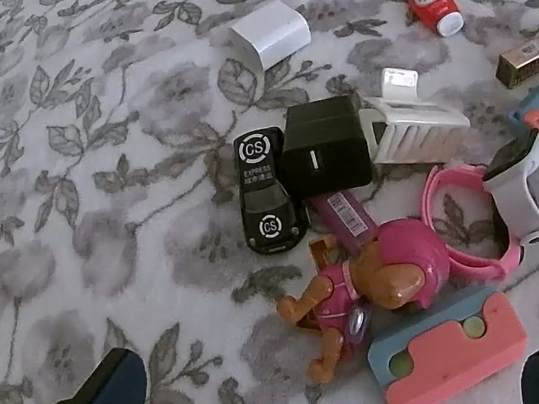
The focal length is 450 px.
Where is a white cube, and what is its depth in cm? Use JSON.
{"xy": [270, 35], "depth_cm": 27.8}
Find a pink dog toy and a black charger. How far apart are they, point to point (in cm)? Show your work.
Pink dog toy: pixel (377, 278), depth ≈ 18.1 cm
Black charger: pixel (326, 155), depth ≈ 22.0 cm
Gap in the image plane ≈ 6.0 cm
Depth gap = 22.0 - 18.1 = 3.9 cm
Distance = √(gap in the image plane² + depth gap²) = √(6.0² + 3.9²) = 7.2 cm
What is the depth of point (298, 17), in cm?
28.2
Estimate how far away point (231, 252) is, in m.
0.24
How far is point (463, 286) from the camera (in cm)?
21.8
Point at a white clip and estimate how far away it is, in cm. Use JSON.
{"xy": [413, 130], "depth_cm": 21.8}
